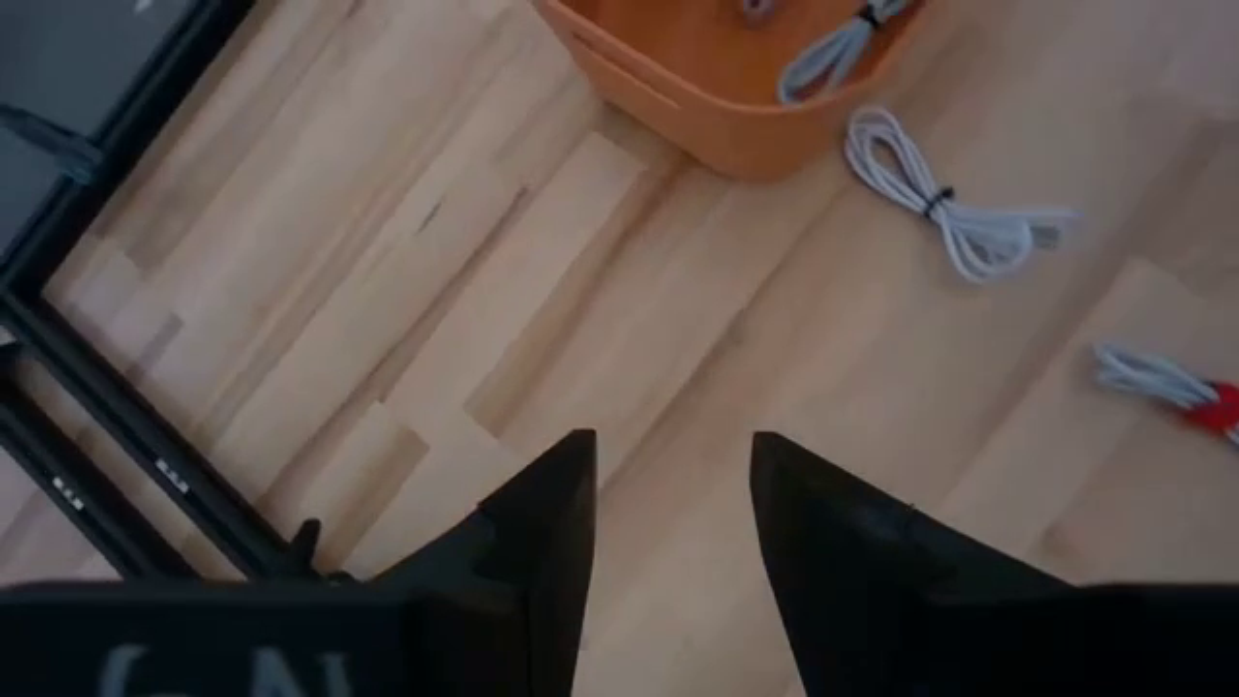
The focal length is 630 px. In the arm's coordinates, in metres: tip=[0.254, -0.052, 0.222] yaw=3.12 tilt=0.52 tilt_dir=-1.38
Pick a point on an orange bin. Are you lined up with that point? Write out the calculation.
Orange bin: at (699, 103)
Going straight down, the gripper lands at: (696, 458)
Error right in the image: about 0.006 m
Error up in the image: about 0.139 m
Image right, in the arm's axes = (cos(yaw), sin(yaw)) = (cos(3.12), sin(3.12)) = (-1.000, 0.022)
Image up, in the arm's axes = (-sin(yaw), cos(yaw)) = (-0.022, -1.000)
Move = error right * image right + error up * image up = 0.006 * (-1.000, 0.022) + 0.139 * (-0.022, -1.000) = (-0.009, -0.139) m
Goal = tip + move = (0.254, -0.052) + (-0.009, -0.139) = (0.245, -0.191) m
Length of the move = sqrt((-0.009)^2 + (-0.139)^2) = 0.139 m
Lined up (within 0.02 m)? 0.139 >= 0.02, so no
